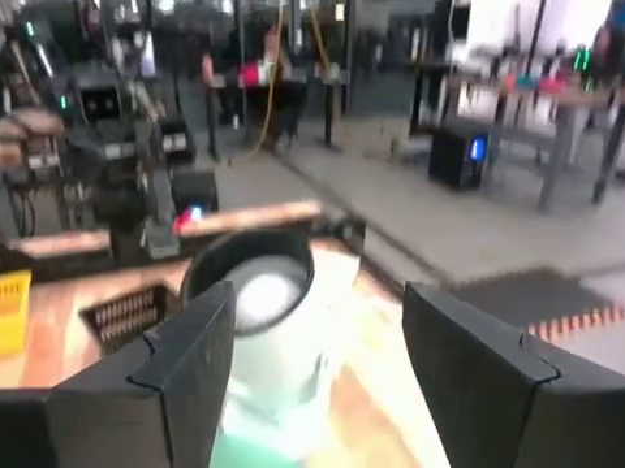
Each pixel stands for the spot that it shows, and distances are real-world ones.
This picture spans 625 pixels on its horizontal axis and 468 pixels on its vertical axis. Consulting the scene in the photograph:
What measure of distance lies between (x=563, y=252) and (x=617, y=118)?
50.27 inches

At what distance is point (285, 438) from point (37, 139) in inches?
64.41

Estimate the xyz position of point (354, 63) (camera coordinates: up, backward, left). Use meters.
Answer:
(1.819, -4.540, -0.443)

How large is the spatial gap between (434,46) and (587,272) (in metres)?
2.480

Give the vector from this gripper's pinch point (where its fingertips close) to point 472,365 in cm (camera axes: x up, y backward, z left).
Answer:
(-0.5, 3.4, -2.4)

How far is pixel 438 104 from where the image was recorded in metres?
3.978

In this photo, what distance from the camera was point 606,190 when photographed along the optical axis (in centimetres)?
350.9

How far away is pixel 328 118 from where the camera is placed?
4702mm

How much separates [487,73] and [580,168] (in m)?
1.080

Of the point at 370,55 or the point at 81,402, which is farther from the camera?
the point at 370,55

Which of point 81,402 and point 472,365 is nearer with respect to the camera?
point 81,402

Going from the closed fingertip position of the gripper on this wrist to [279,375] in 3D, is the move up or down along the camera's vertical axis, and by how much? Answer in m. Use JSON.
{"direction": "down", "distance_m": 0.094}

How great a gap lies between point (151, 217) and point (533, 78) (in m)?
3.550

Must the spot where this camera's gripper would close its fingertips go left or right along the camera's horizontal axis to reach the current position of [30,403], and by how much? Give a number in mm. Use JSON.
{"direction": "left", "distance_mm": 27}

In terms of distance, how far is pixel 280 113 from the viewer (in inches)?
159.01

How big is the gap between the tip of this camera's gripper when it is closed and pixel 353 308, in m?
0.514

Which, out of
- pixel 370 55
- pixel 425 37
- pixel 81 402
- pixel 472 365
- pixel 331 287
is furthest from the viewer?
pixel 370 55

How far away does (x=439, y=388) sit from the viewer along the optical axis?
87 mm

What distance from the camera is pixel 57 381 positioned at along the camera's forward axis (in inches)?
18.21

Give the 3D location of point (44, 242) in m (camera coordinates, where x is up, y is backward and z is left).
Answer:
(-0.015, -0.741, 0.487)

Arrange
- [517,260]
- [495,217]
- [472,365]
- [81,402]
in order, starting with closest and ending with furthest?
[81,402]
[472,365]
[517,260]
[495,217]

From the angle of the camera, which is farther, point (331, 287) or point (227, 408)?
point (331, 287)

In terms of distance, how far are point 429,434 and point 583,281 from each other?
228.1 centimetres

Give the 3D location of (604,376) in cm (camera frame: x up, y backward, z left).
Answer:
(-2.0, -6.3, -4.2)

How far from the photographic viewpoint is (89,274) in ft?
2.174

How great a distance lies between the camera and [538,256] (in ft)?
8.361

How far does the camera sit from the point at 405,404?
1.497ft
